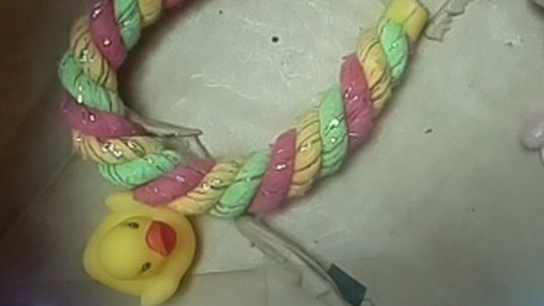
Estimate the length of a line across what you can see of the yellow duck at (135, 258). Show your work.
Real span ≈ 2.8 cm
Edges: (119, 290), (161, 208)
Apparent span = √((161 - 119)² + (290 - 208)²) = 92 px
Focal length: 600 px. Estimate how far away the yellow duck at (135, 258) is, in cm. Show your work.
Distance = focal length · real span / apparent span = 600 · 2.8 / 92 = 18.3 cm
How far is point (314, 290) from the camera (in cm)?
18.4
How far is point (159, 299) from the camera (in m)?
0.180
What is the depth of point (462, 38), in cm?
18.2
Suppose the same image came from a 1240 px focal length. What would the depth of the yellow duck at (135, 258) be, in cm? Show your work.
Distance = focal length · real span / apparent span = 1240 · 2.8 / 92 = 37.7 cm
